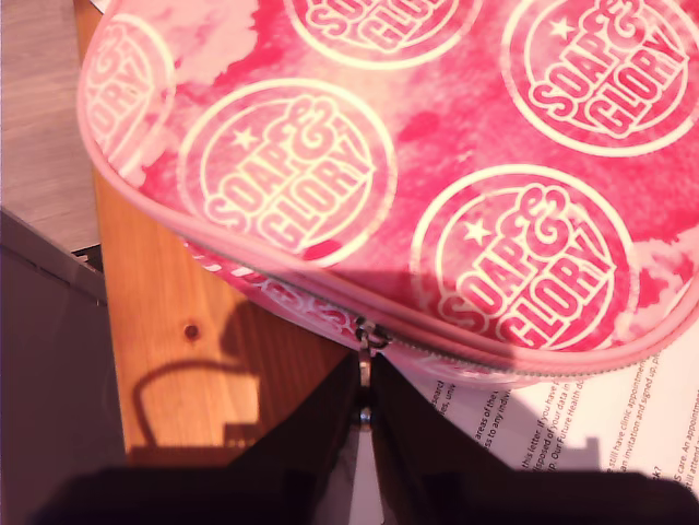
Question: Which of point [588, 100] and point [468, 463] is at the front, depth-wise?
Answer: That would be point [468, 463].

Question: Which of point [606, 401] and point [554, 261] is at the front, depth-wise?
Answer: That would be point [554, 261].

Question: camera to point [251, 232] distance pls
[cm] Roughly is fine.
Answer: About 12 centimetres.

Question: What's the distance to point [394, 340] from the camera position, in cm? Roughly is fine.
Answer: Depth: 12 centimetres.

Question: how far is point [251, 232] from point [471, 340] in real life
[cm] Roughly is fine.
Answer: Best guess: 6 centimetres.

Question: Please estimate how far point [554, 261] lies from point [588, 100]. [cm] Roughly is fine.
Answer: About 4 centimetres.

